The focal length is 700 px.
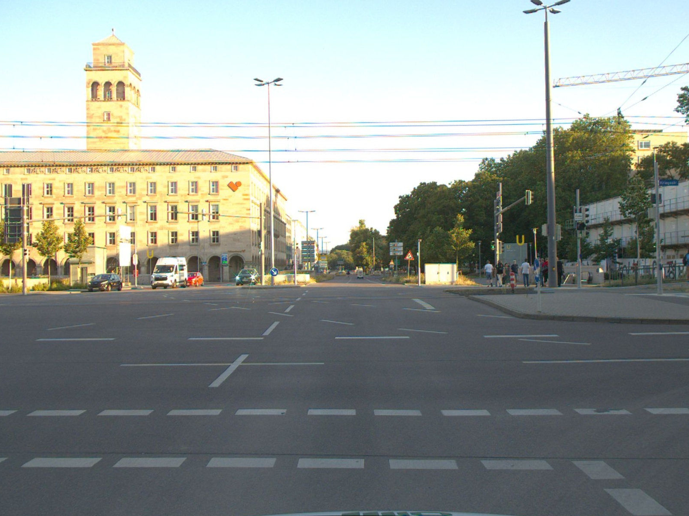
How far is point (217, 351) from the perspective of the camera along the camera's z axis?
38.8ft

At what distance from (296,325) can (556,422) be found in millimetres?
10367

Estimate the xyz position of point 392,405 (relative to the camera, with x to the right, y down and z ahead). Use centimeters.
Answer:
(52, 150, 742)

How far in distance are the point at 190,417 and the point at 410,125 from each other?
70.8 ft

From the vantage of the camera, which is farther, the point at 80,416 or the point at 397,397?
the point at 397,397

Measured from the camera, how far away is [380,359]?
1062 cm

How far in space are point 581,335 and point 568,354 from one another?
277cm

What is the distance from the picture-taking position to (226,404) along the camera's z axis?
7.49 meters

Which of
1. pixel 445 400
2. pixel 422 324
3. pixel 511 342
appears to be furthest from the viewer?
pixel 422 324

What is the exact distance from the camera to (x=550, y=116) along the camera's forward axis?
37.0 metres

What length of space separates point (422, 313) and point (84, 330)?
857 centimetres

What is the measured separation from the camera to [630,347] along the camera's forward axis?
455 inches

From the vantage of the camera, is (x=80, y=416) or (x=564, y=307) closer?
(x=80, y=416)

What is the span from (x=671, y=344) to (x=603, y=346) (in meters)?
1.18

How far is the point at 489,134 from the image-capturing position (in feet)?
98.5

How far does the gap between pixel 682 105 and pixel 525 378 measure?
3052 inches

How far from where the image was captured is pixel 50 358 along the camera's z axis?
11349 mm

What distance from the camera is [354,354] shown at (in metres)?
11.2

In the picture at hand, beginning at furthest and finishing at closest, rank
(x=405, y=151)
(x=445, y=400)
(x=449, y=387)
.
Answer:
1. (x=405, y=151)
2. (x=449, y=387)
3. (x=445, y=400)

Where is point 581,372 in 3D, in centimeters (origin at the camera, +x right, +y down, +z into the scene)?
(320, 148, 932)

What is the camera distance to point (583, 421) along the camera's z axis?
665 cm

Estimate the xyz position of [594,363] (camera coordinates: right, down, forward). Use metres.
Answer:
(3.61, 1.45, 9.98)

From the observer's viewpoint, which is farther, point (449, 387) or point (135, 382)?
point (135, 382)
